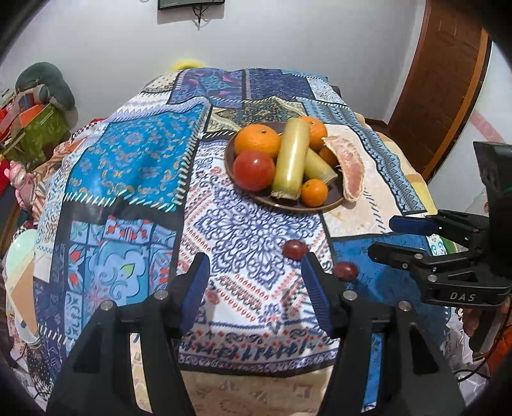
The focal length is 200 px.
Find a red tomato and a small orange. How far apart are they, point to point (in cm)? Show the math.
Red tomato: pixel (253, 166), depth ≈ 21.0 cm
Small orange: pixel (313, 191), depth ≈ 22.1 cm
Difference across the image ≈ 7.4 cm
Depth difference = 22.1 - 21.0 = 1.1 cm
Distance = √(difference across the image² + depth difference²) = √(7.4² + 1.1²) = 7.5 cm
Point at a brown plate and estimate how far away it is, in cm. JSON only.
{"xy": [335, 197], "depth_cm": 24.6}
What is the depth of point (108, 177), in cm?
21.9
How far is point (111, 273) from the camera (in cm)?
15.4
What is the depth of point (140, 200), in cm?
21.7
